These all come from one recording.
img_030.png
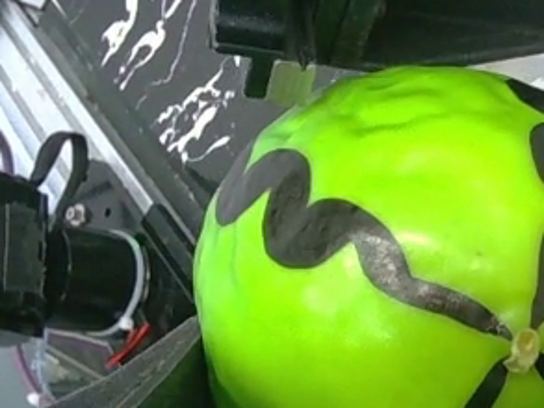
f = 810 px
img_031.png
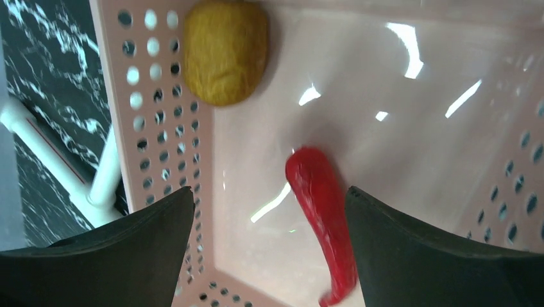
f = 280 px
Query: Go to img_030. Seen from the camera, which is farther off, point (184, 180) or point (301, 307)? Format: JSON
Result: {"estimate": "point (184, 180)"}
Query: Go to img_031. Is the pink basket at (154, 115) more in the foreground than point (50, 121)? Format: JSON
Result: {"estimate": true}
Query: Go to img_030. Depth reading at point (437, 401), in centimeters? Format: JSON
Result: {"estimate_cm": 10.3}
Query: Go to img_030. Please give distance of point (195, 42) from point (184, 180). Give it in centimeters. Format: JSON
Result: {"estimate_cm": 9.2}
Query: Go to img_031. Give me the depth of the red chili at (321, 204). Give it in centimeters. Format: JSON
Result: {"estimate_cm": 17.7}
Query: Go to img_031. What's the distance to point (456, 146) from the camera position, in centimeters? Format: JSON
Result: {"estimate_cm": 15.3}
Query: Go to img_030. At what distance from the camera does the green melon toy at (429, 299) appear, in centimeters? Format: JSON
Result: {"estimate_cm": 10.1}
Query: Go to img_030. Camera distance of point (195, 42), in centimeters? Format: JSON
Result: {"estimate_cm": 54.1}
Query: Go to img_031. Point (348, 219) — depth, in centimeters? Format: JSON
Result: {"estimate_cm": 14.3}
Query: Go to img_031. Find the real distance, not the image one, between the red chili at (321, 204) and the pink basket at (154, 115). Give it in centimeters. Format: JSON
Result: {"estimate_cm": 12.2}
